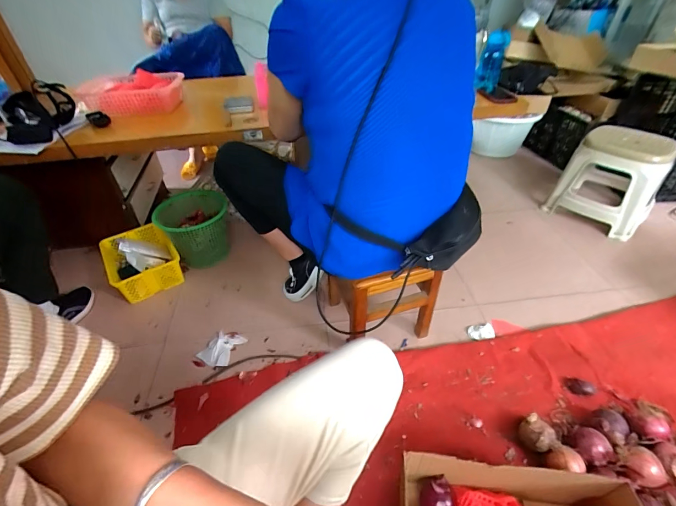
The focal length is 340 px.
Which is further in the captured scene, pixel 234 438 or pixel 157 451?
pixel 234 438

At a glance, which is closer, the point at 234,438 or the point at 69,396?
the point at 69,396

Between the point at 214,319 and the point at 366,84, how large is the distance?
2.940 feet

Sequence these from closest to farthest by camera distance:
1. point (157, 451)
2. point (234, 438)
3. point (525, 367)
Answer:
point (157, 451)
point (234, 438)
point (525, 367)

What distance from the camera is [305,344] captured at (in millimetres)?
1006

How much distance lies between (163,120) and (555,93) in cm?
180.2

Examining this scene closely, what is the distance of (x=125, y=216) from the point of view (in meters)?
1.330

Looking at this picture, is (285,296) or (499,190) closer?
(285,296)

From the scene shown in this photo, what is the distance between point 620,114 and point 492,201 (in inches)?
30.73

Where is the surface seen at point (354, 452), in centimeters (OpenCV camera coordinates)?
(2.4, 29.1, 48.9)

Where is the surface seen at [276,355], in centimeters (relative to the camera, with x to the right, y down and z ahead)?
(-18.1, 29.9, 98.3)

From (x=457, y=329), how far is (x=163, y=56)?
1875 mm

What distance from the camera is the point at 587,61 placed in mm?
1844

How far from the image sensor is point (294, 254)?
1.005 m

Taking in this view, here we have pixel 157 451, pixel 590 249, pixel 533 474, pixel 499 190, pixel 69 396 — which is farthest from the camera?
pixel 499 190

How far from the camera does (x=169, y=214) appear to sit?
1.295 meters

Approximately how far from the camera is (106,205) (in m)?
1.289

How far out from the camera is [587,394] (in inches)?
33.82

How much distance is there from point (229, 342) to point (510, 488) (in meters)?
0.782

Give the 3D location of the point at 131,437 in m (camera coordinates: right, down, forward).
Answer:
(-0.172, 0.153, 0.279)

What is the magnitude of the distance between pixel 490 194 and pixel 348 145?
118.0cm

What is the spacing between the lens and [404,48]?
523 millimetres

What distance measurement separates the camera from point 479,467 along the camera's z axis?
61.2cm
